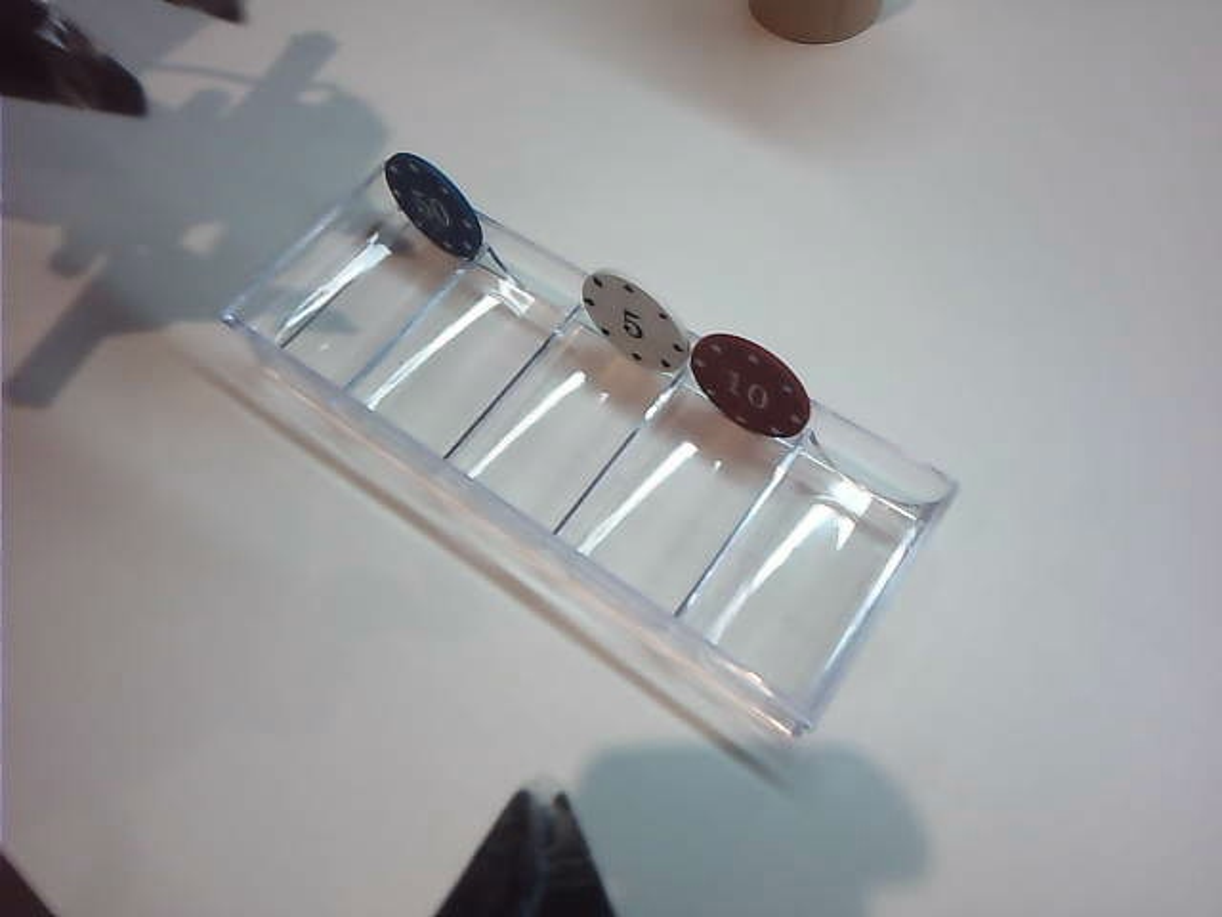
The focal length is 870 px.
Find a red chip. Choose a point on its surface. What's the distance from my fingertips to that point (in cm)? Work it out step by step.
Where the fingertips would meet: pixel (540, 794), depth ≈ 9.6 cm
Red chip: pixel (745, 381), depth ≈ 24.4 cm
Forward = object depth - fingertip depth = 24.4 - 9.6 = 14.8 cm
Right of the fingertips ≈ 4.4 cm
Down from the fingertips ≈ -5.8 cm
Distance = √(forward² + right² + down²) = √(14.8² + 4.4² + (-5.8)²) = 16.5 cm
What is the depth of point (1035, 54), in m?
0.327
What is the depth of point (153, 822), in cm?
22.5
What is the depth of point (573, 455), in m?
0.265
